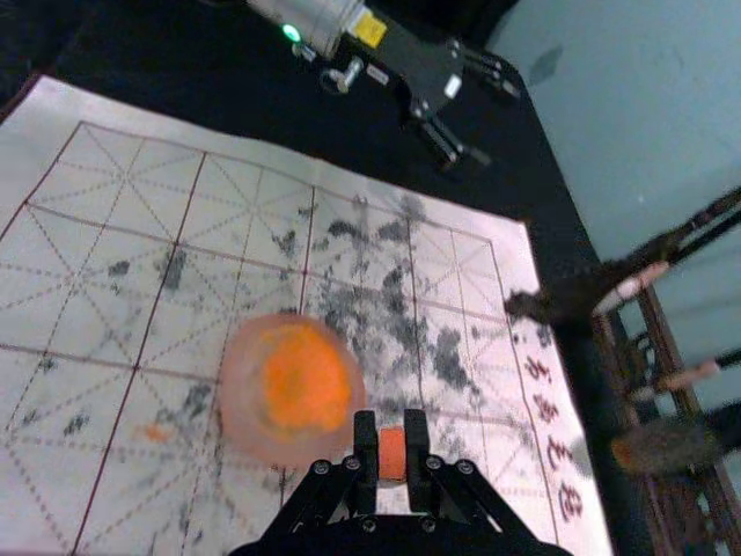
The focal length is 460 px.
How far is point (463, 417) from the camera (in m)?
0.348
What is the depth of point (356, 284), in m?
0.381
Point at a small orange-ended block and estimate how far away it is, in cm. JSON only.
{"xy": [391, 446], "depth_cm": 15.6}
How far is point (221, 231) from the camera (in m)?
0.359
